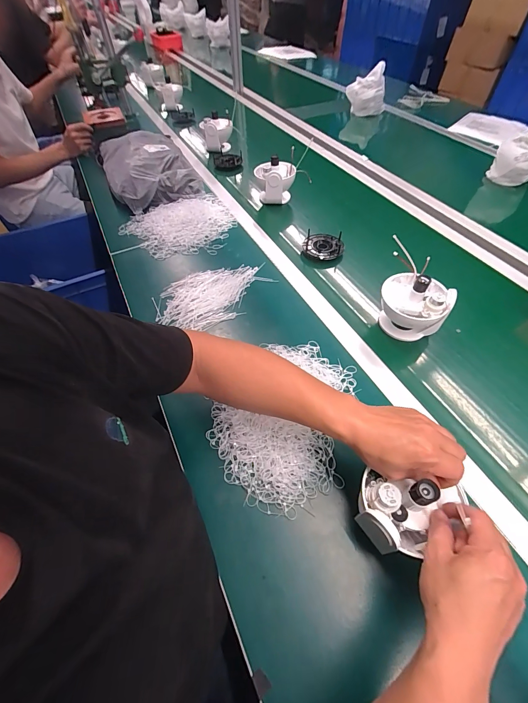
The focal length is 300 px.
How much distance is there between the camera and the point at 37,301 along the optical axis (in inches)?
9.77

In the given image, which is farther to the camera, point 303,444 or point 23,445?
point 303,444

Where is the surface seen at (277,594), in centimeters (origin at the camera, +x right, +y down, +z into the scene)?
(1.6, 28.9, 35.7)

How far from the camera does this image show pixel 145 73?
5.065ft

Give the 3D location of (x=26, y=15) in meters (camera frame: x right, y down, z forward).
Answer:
(-0.997, -1.407, 1.292)

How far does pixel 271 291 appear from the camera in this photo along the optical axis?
0.679 meters

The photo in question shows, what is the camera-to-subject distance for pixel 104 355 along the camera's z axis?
28.1 centimetres

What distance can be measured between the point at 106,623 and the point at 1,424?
14.7 centimetres

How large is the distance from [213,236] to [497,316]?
0.712 meters

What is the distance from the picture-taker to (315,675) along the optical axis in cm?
31.7

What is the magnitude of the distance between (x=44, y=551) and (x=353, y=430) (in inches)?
11.37

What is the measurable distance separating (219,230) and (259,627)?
2.611 ft

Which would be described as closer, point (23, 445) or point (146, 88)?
point (23, 445)

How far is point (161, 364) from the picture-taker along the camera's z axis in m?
0.343

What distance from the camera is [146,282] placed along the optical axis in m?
0.699

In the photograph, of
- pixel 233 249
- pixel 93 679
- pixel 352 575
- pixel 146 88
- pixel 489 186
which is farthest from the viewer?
pixel 146 88

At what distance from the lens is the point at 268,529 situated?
1.313ft

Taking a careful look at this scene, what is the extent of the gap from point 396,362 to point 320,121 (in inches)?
53.27

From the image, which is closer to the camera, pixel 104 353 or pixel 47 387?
pixel 47 387

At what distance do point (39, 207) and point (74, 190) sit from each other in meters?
0.198

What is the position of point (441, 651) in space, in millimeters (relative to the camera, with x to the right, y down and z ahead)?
(140, 237, 238)

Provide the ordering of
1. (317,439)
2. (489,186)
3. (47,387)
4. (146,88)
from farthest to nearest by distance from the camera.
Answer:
(146,88)
(489,186)
(317,439)
(47,387)

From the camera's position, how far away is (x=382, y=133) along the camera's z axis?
1.390 meters
